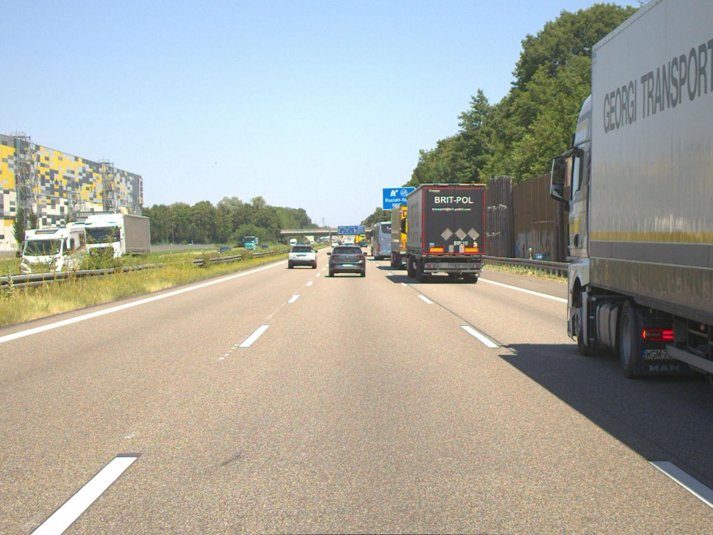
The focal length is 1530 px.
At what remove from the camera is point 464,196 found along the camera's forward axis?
197 ft

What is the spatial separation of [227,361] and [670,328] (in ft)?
19.4

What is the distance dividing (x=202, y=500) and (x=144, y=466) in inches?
61.3

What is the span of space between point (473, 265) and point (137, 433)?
48488 millimetres

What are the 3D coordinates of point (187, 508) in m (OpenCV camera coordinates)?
(-0.96, 1.36, 8.71)

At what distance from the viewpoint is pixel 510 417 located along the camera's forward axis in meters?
13.4

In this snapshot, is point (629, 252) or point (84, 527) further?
point (629, 252)

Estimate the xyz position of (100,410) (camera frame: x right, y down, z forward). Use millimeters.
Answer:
(-2298, 1275, 13716)

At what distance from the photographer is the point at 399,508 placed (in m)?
8.85

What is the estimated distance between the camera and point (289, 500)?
356 inches

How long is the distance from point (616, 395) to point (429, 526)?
7425mm

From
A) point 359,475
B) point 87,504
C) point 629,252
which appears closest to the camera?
point 87,504

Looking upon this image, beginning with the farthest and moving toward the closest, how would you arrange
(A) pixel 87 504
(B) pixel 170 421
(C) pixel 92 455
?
(B) pixel 170 421 > (C) pixel 92 455 > (A) pixel 87 504

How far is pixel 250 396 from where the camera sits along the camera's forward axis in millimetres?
14967

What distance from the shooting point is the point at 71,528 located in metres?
8.11

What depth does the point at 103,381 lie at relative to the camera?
54.6ft

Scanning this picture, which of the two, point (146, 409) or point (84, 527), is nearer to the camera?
point (84, 527)

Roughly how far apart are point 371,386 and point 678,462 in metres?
5.90

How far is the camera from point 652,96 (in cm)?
1644

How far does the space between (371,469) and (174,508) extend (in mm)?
1910

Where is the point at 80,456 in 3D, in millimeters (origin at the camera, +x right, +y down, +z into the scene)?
(-1945, 1321, 10786)

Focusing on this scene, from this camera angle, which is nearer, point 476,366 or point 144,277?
point 476,366

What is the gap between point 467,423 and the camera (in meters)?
12.8
